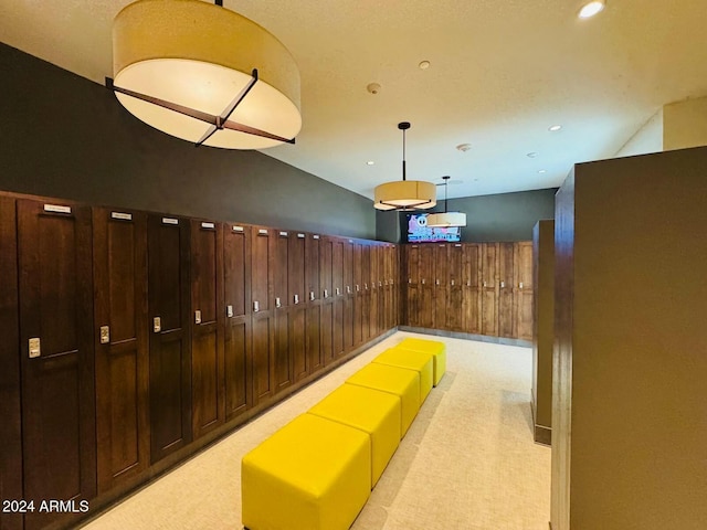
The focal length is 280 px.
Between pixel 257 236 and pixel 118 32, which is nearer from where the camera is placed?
pixel 118 32

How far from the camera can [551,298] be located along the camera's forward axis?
2.82 metres

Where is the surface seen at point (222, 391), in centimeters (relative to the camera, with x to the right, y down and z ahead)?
(-131, 127, 285)

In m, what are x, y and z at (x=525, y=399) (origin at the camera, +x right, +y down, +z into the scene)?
(2.25, 1.76, 3.73)

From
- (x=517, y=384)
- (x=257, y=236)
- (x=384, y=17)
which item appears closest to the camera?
(x=384, y=17)

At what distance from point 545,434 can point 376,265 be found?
12.8 feet

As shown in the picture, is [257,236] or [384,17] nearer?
[384,17]

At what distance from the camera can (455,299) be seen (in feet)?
21.9

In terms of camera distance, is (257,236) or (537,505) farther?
(257,236)

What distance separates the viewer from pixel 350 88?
249 cm

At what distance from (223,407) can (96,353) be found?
4.25ft

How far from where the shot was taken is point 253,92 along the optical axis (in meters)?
1.21

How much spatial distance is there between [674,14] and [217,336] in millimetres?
4099

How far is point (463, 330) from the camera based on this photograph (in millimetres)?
6605

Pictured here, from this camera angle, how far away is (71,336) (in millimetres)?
1873

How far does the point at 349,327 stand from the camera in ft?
16.8

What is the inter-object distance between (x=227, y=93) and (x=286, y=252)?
2.56 meters

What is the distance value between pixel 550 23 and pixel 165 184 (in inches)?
133

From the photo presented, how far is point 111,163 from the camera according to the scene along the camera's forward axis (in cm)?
245

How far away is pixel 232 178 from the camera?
353cm

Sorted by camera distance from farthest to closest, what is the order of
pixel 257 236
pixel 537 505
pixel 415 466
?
1. pixel 257 236
2. pixel 415 466
3. pixel 537 505

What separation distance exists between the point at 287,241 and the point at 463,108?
97.2 inches

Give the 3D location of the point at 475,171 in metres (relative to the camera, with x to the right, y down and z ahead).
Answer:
(2.13, -1.63, 4.98)
